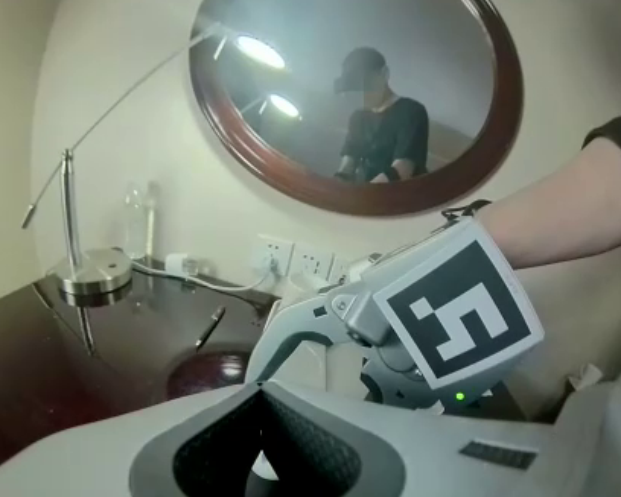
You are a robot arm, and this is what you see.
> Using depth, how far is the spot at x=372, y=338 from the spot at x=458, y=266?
0.06 m.
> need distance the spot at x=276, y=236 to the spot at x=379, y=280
0.45 m.
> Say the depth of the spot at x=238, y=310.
0.46 m.
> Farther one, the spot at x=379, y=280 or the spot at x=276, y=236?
The spot at x=276, y=236.
